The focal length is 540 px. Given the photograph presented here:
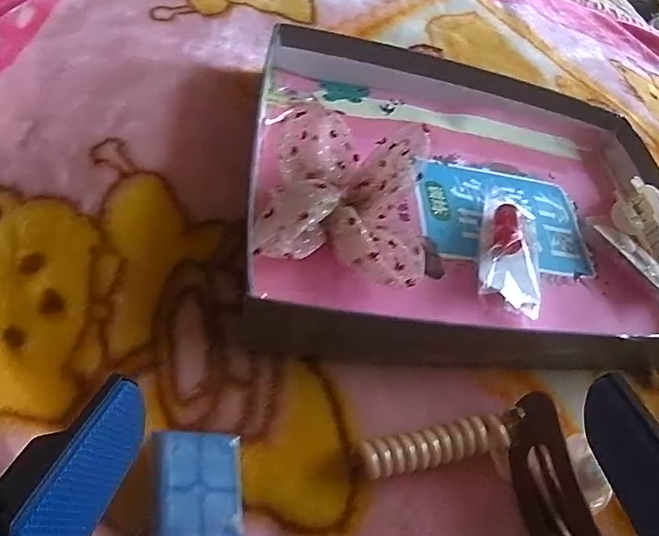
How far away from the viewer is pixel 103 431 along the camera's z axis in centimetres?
9.4

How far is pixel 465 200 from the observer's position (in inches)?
12.77

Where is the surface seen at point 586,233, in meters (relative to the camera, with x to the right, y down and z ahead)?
(0.171, -0.022, 0.335)

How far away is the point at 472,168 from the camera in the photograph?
352 millimetres

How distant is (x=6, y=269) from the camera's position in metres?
0.225

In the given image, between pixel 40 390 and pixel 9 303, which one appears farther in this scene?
pixel 9 303

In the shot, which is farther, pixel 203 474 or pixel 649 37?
pixel 649 37

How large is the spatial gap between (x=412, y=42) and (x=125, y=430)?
1.427ft

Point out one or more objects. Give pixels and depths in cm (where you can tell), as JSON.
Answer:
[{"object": "shallow grey box", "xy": [486, 346], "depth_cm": 23.7}, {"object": "blue square", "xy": [196, 486], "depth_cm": 17.2}, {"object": "beige coil", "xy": [433, 442], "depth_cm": 21.4}, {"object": "brown hair clip", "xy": [565, 512], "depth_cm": 20.2}, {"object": "bagged red bead clip", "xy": [508, 254], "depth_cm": 28.8}, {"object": "lace bow", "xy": [340, 210]}]

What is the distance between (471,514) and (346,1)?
444mm

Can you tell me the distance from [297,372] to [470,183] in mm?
180

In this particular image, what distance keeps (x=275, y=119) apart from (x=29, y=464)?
28.4cm

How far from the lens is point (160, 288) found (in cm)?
23.9

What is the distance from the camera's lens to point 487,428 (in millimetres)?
219

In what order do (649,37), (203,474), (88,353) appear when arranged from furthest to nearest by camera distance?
(649,37) → (88,353) → (203,474)

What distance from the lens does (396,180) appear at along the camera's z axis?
0.279 metres

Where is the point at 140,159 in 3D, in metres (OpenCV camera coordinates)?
(-0.103, -0.058, 0.279)

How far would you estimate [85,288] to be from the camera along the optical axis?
0.742 ft
